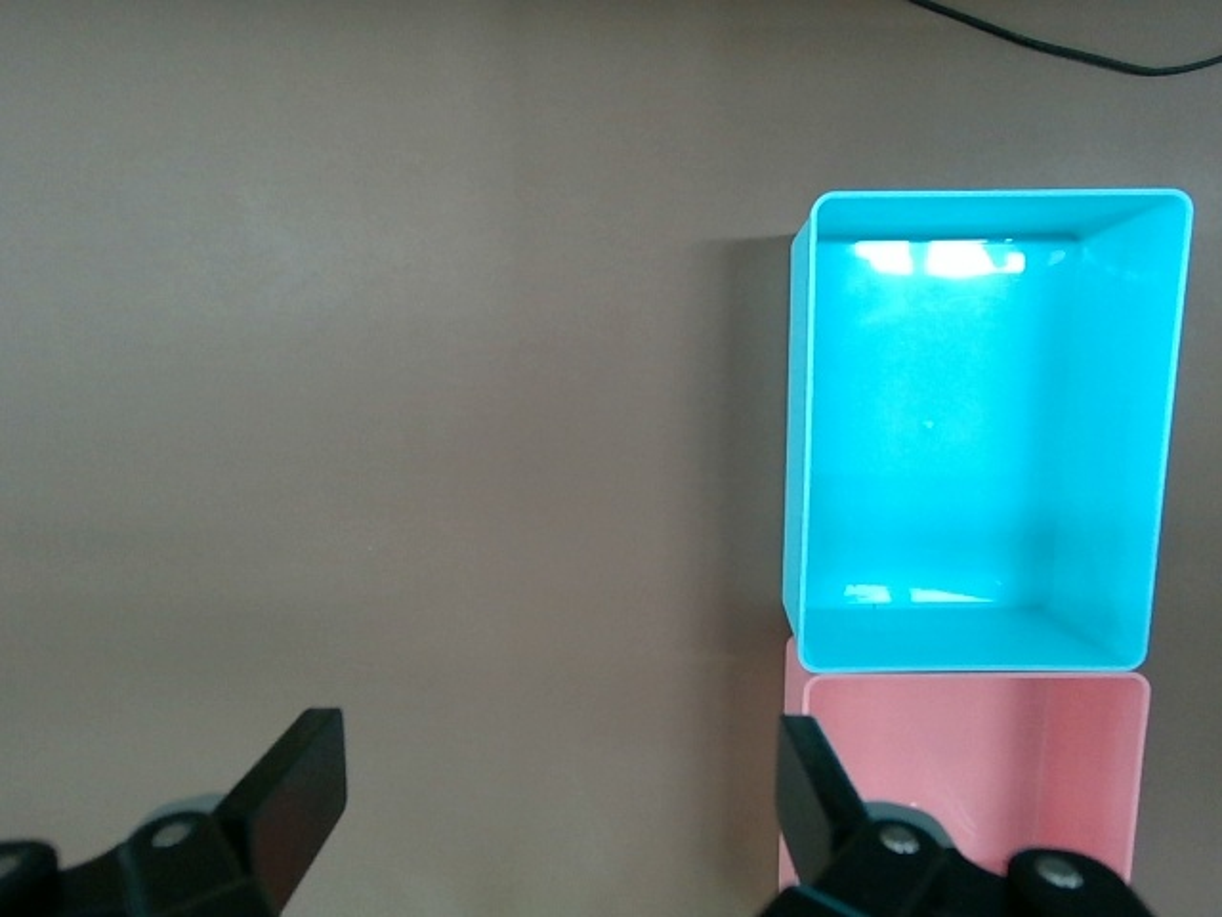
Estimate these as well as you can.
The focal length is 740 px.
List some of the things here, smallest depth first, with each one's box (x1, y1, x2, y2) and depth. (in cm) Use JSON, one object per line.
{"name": "blue plastic bin", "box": [783, 189, 1191, 672], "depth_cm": 58.0}
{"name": "pink plastic bin", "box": [785, 640, 1149, 879], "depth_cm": 62.2}

